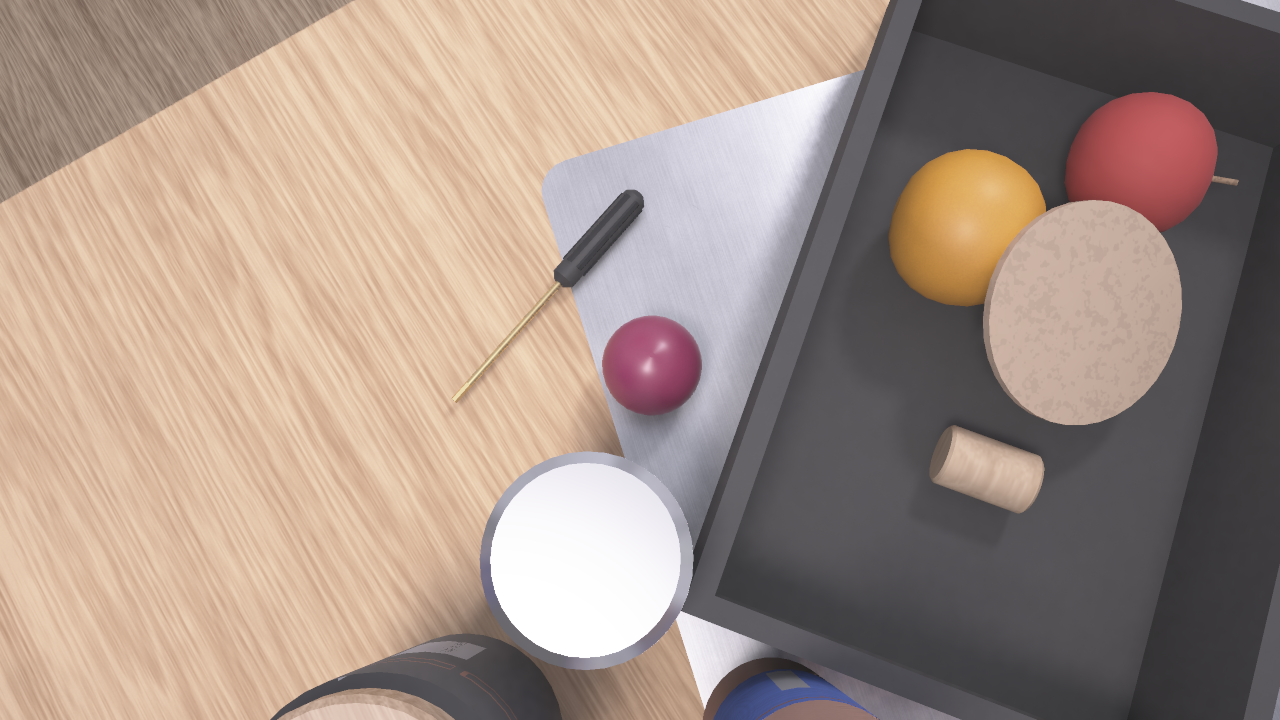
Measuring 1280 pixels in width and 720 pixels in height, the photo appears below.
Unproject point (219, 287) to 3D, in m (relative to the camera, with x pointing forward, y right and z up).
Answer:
(0.429, -0.195, 0.034)

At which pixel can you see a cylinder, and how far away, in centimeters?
(986, 469), 37.9 centimeters

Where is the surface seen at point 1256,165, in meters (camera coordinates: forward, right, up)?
(0.431, 0.287, 0.091)

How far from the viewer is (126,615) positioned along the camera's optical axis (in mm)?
399

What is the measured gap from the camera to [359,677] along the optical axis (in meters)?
0.26

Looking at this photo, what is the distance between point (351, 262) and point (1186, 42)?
377 millimetres

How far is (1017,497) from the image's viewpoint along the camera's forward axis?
1.244ft

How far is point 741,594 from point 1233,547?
190 millimetres

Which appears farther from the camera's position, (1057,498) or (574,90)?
(574,90)

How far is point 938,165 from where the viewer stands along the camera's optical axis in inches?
14.86

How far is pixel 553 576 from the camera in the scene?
0.28 m

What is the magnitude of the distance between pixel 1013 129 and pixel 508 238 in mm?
243

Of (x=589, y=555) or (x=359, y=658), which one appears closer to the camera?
(x=589, y=555)

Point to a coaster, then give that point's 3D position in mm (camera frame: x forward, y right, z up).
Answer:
(1082, 312), at (370, 177, 19)

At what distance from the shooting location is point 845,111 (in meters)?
0.44

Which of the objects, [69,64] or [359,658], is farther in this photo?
[69,64]

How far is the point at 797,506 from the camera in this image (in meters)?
0.40

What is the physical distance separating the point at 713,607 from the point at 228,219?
28.9 centimetres

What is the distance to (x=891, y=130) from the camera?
1.434ft
